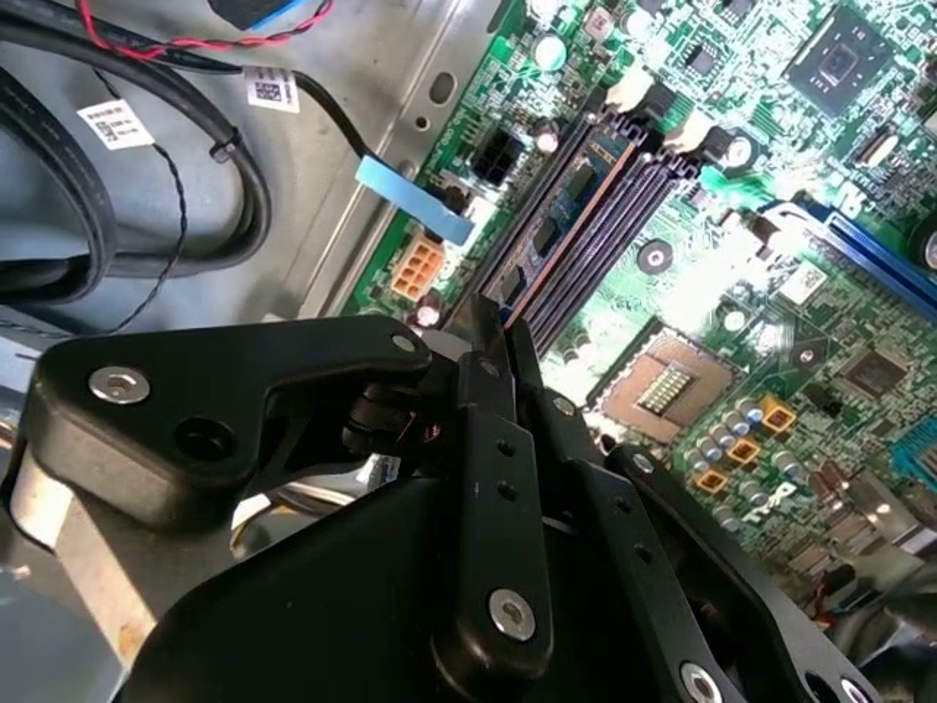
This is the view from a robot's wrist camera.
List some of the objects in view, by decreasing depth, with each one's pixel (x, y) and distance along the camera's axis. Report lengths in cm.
- red wire: [820, 615], 24.3 cm
- black cable: [286, 497], 23.9 cm
- green motherboard: [789, 390], 22.2 cm
- black cable: [252, 229], 18.9 cm
- black cable: [24, 281], 17.4 cm
- blue cable tab: [372, 173], 16.0 cm
- red wire: [154, 51], 13.7 cm

